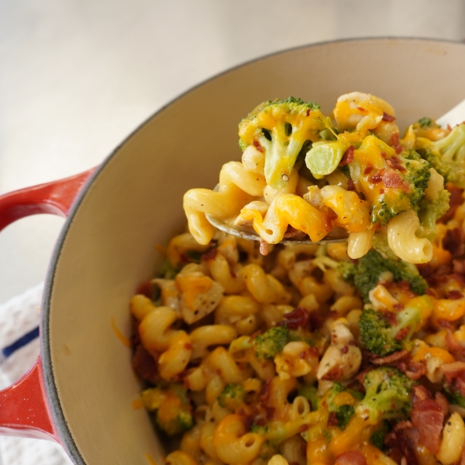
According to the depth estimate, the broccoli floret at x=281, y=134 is 29.4 cm from the camera.
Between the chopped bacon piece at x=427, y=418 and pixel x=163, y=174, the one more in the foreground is the chopped bacon piece at x=427, y=418.
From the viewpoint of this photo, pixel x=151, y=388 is 36.9 cm away.
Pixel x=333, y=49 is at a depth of 42.3 cm.
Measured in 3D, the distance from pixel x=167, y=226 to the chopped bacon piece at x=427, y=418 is 18.4 cm.
